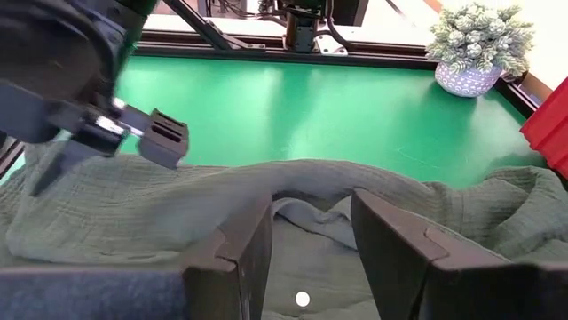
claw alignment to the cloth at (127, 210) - Left by 15.8 cm / down by 8.5 cm.
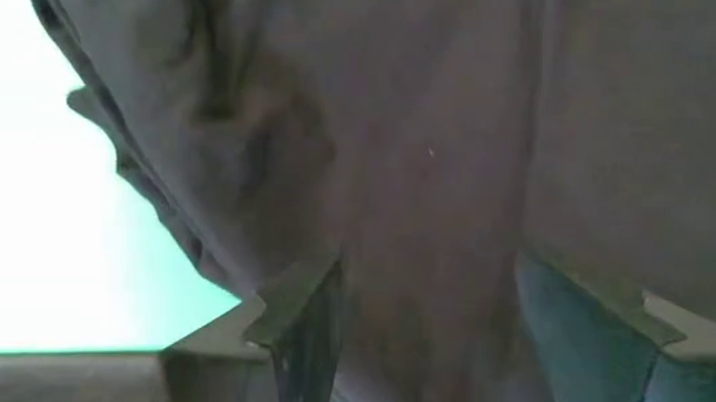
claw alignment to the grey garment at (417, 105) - Left by 0.1 cm / up by 3.1 cm.
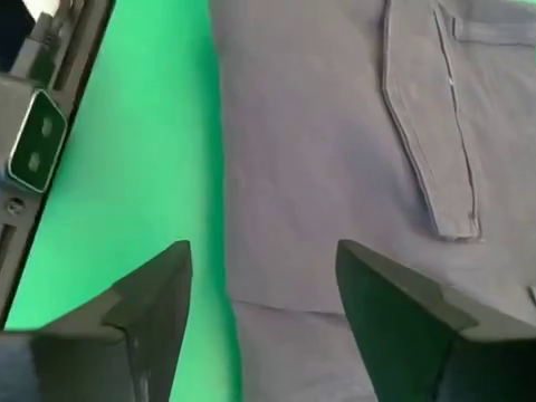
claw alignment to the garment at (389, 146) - Right by 7.1 cm / up by 1.7 cm.
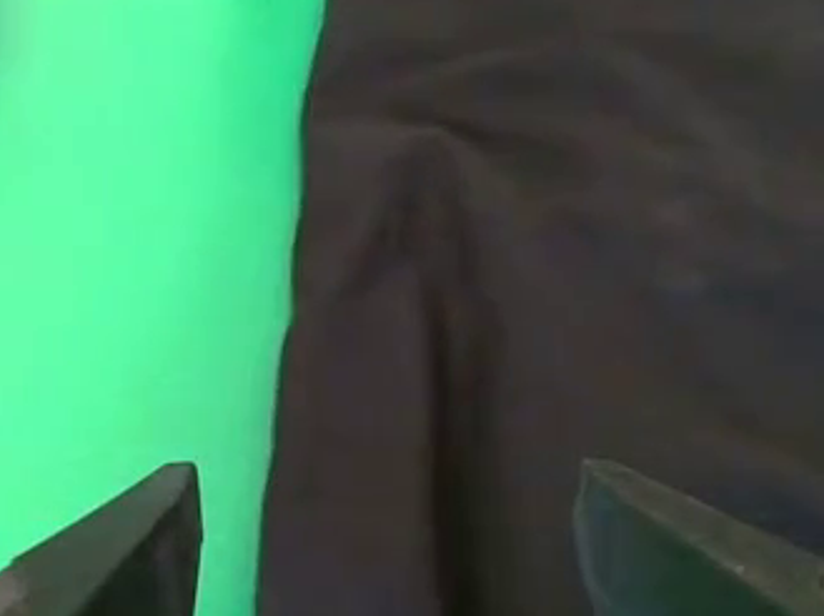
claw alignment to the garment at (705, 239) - Right by 7.5 cm / up by 2.2 cm.
